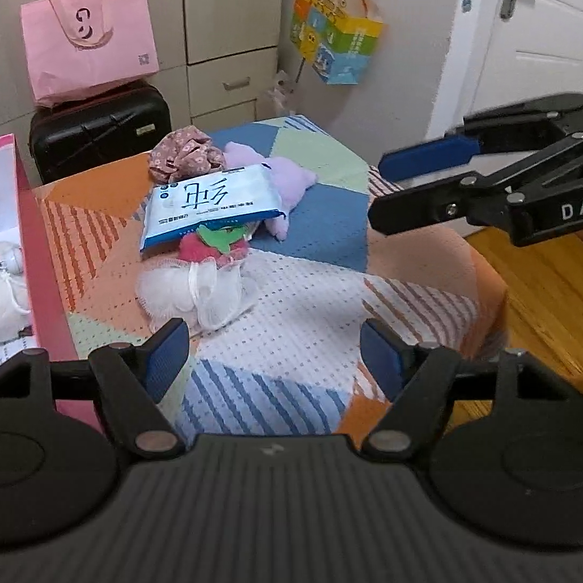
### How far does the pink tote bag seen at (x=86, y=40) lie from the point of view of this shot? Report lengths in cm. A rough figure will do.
78 centimetres.

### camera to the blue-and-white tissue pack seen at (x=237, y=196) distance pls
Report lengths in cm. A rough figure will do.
35 centimetres.

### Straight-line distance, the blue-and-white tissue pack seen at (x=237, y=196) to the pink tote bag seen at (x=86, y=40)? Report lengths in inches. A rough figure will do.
28 inches.

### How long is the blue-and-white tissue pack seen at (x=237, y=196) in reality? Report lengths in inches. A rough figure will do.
5 inches.

